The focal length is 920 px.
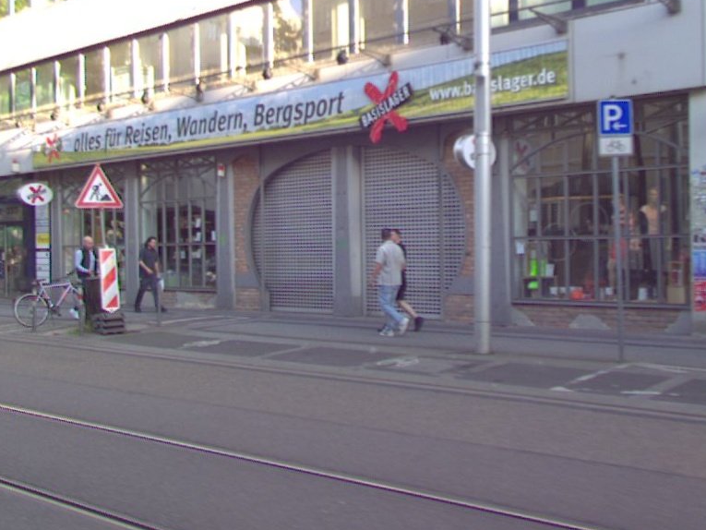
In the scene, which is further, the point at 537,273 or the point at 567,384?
the point at 537,273

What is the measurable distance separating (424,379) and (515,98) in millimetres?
6117

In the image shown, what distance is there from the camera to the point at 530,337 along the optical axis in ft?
47.5

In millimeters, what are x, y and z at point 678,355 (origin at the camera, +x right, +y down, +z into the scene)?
(4208, 1134, 11798)

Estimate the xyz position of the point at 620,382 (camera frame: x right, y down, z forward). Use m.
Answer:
(2.93, 1.25, 10.03)

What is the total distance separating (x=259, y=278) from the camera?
20761mm

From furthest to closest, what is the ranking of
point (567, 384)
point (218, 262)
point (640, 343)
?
point (218, 262) → point (640, 343) → point (567, 384)

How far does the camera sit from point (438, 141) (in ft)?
55.8

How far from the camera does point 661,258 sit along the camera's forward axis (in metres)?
14.3

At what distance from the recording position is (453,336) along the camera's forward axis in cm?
1491

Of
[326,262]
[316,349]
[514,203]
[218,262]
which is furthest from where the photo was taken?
[326,262]

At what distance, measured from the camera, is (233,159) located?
21.0 metres

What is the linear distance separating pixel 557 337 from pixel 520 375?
12.5 ft

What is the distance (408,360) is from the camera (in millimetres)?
12315

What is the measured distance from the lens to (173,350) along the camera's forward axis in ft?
48.2

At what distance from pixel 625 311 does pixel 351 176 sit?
20.9ft

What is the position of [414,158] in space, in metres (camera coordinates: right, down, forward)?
(1.20, -2.00, 17.72)

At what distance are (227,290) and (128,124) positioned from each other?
16.4 feet

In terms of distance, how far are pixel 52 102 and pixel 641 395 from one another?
70.2ft

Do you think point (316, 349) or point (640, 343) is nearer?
point (640, 343)

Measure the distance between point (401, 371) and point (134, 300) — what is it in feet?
37.7

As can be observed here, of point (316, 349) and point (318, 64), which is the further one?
point (318, 64)

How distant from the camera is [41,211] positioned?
26.8 meters
